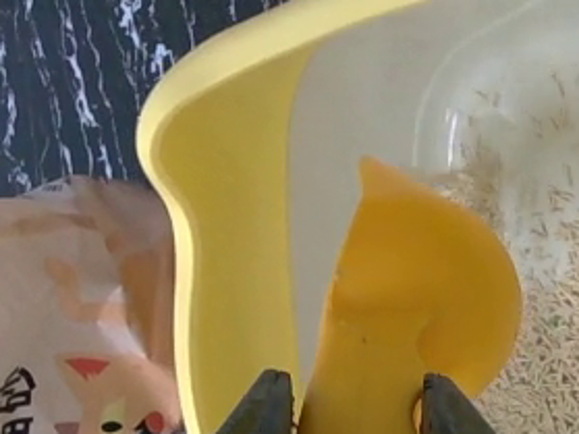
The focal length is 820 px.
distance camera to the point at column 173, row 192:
0.281 m
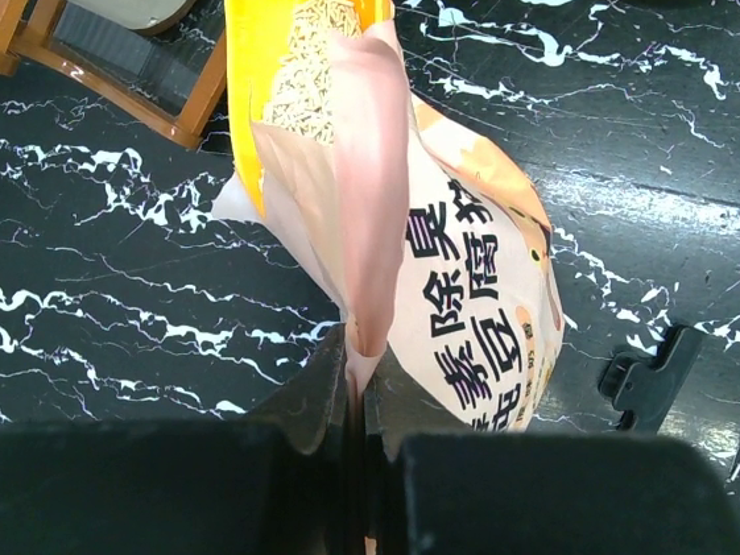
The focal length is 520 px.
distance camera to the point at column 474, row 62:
0.362 m
